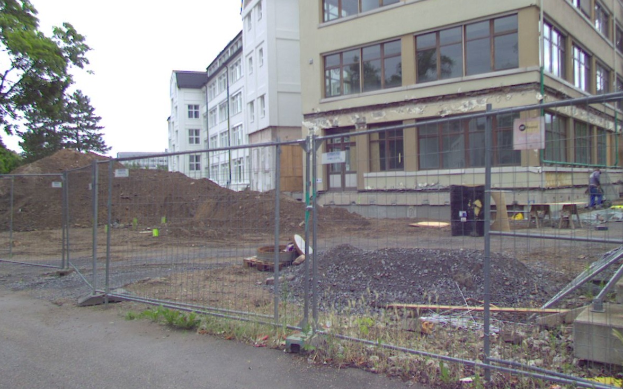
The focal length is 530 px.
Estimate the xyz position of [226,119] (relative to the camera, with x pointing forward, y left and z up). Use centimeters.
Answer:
(7035, 1136, 969)

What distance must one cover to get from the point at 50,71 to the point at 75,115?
6263 cm

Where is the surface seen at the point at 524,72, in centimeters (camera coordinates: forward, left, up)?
(2286, -922, 513)

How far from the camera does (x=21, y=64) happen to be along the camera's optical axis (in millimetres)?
20399

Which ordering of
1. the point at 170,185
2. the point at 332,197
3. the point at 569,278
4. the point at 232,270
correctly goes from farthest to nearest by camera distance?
1. the point at 332,197
2. the point at 170,185
3. the point at 232,270
4. the point at 569,278

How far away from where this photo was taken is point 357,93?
28.6 meters

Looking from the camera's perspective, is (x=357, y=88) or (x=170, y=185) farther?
(x=357, y=88)

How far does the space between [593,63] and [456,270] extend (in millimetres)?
30363

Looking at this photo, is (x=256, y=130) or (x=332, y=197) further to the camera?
(x=256, y=130)

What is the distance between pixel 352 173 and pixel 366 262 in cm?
2161

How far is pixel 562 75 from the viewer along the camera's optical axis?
27.3m

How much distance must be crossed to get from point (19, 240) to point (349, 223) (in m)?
11.2

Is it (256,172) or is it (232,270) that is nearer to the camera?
(232,270)

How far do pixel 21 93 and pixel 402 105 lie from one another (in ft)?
56.6

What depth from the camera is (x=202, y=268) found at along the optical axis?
34.3 feet

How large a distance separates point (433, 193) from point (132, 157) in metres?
20.9

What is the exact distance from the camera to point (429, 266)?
24.4 ft

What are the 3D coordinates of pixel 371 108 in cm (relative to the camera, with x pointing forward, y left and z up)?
(2813, -318, 446)

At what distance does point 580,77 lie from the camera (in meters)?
29.8

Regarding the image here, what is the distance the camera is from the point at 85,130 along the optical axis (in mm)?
78221

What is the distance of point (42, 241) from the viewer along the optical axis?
17053mm

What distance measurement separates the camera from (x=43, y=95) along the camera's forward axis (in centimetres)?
2307

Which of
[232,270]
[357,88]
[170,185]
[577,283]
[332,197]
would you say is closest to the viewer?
[577,283]
